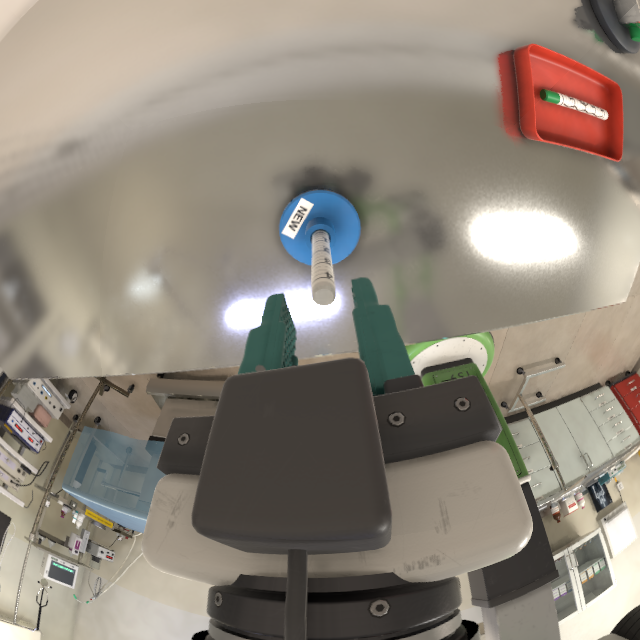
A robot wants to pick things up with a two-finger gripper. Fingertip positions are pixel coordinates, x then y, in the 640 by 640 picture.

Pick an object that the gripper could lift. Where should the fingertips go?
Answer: [[295, 272], [349, 269]]

